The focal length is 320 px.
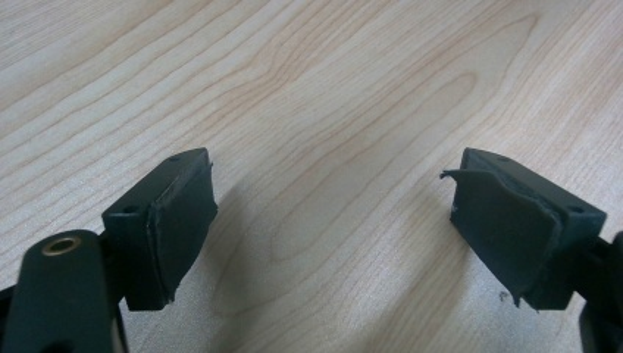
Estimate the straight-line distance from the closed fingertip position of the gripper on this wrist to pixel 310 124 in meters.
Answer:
0.023

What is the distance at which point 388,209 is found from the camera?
0.336ft

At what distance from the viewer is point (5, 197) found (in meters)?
0.103

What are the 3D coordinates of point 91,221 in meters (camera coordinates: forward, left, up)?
(0.100, 0.069, -0.014)

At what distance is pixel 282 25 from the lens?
0.135 meters

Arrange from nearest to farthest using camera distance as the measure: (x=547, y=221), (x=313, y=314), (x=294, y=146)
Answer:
1. (x=547, y=221)
2. (x=313, y=314)
3. (x=294, y=146)

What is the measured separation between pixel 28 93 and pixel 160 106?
5.1 centimetres

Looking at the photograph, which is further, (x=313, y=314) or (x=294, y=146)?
(x=294, y=146)

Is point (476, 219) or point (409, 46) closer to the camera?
point (476, 219)

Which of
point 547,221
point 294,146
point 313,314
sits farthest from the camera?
point 294,146

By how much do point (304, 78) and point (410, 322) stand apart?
91mm

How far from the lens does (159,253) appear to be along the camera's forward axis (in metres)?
0.064

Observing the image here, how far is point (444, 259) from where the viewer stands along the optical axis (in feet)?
0.315

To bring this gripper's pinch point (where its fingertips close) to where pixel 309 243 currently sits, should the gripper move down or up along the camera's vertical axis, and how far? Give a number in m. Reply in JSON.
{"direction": "down", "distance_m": 0.018}

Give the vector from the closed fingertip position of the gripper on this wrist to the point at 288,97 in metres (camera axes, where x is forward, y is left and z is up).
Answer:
(0.008, 0.018, 0.032)

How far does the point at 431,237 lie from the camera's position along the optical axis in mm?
99

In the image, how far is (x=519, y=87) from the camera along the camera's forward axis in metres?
0.123

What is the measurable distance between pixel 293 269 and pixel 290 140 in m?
0.044

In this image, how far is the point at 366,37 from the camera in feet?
0.437

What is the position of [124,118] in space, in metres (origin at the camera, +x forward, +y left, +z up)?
(0.115, 0.068, 0.021)

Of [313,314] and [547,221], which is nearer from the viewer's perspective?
[547,221]

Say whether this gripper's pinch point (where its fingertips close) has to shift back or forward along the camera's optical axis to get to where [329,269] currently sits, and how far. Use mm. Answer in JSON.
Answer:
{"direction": "back", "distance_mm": 17}

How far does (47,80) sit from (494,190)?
15.8cm

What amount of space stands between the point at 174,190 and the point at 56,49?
10.9 centimetres

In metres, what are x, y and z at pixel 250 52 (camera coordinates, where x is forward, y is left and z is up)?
(0.129, 0.025, 0.051)

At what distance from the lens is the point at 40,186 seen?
0.342 feet

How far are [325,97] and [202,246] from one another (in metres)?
0.068
